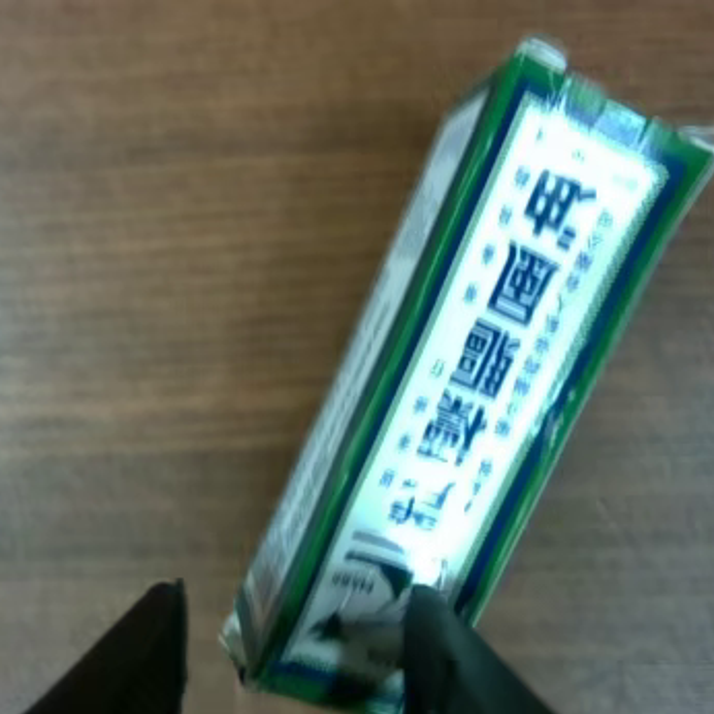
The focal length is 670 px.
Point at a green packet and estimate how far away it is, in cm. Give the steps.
Location: (562, 178)
Endpoints: (288, 694), (604, 98)
Apparent size = sqrt((604 - 288)**2 + (694 - 98)**2) = 675 px
Actual size ~ 9.3 cm
Distance = focal length * actual size / apparent size = 670 * 9.3 / 675 = 9.2 cm
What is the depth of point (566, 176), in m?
0.088
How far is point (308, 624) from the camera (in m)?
0.095
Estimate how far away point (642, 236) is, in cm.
9.0
